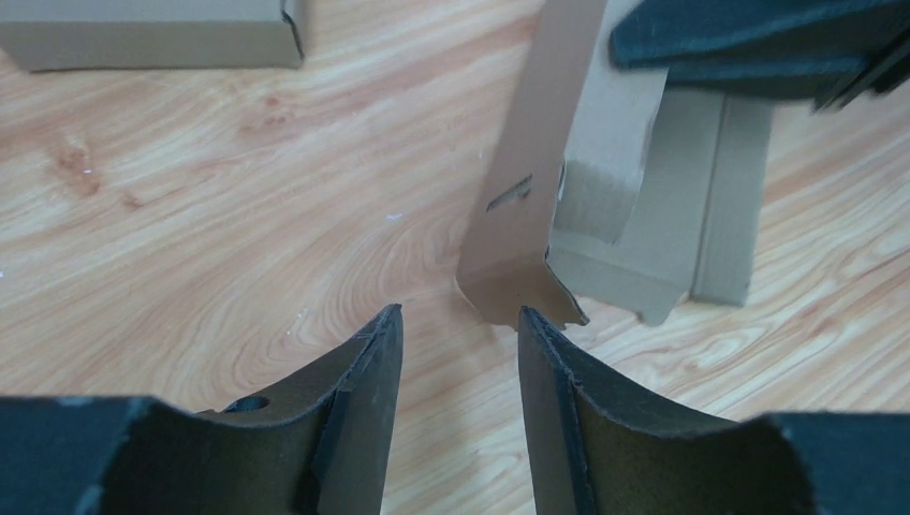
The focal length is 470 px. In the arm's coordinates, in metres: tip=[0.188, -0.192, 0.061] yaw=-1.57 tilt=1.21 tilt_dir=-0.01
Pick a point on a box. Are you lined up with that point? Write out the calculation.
Box: at (61, 34)
Spot straight below the gripper: (452, 341)
Offset right in the picture ≈ -0.176 m
Offset up in the picture ≈ 0.126 m
Picture right, in the arm's axes = (cos(yaw), sin(yaw)) = (cos(-1.57), sin(-1.57)) = (0.001, -1.000)
Picture up, in the arm's axes = (-sin(yaw), cos(yaw)) = (1.000, 0.001)
Move = offset right * picture right + offset up * picture up = -0.176 * (0.001, -1.000) + 0.126 * (1.000, 0.001) = (0.126, 0.176) m
Target = tip + move = (0.188, -0.192) + (0.126, 0.176) = (0.314, -0.016) m
Length of the move = sqrt(0.126^2 + 0.176^2) = 0.216 m
Lined up (within 0.02 m)? 0.216 >= 0.02, so no
